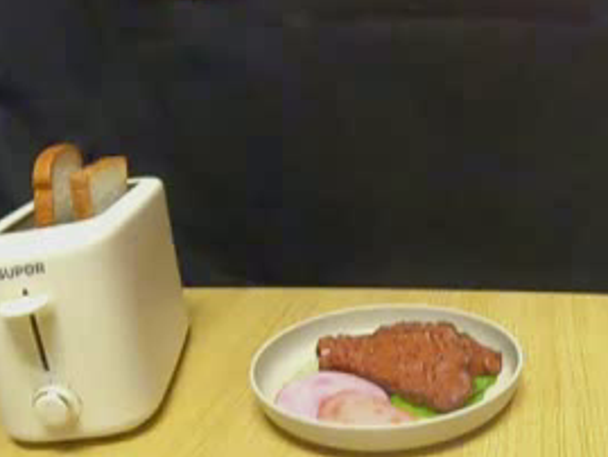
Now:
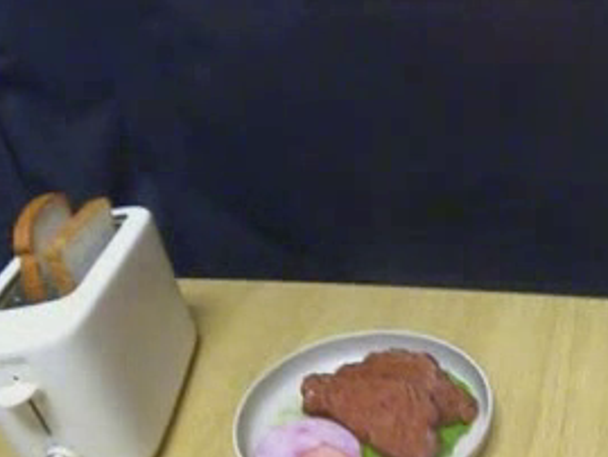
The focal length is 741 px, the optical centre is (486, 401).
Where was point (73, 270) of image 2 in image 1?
[94, 203]
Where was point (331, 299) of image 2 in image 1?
[321, 295]
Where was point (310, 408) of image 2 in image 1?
[328, 364]
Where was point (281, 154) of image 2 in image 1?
[266, 169]
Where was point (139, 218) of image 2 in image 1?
[151, 185]
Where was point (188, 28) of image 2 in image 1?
[184, 48]
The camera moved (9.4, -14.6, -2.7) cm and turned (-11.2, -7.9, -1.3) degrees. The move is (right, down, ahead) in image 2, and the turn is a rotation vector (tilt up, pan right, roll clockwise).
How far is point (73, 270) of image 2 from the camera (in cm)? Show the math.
Same point in image 1: (94, 203)
Lens distortion: too large to triangulate
Depth ≈ 47.7 cm
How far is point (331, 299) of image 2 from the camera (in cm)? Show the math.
Same point in image 1: (321, 295)
Lens distortion: too large to triangulate
Depth ≈ 72.9 cm
